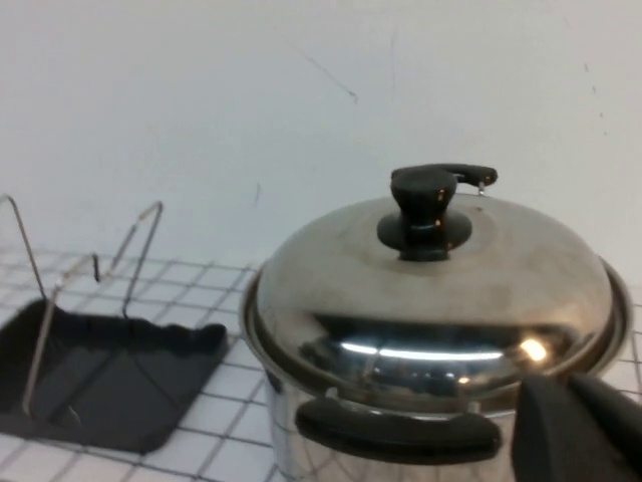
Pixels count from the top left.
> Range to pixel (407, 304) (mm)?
Approximately 292 millimetres
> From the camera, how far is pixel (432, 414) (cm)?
Approximately 25.5 centimetres
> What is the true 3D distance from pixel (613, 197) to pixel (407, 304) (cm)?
Approximately 33.1 centimetres
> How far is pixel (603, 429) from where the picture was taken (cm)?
Approximately 9.4 centimetres
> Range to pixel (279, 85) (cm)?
Approximately 55.6 centimetres
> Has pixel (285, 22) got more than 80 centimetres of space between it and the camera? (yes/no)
No
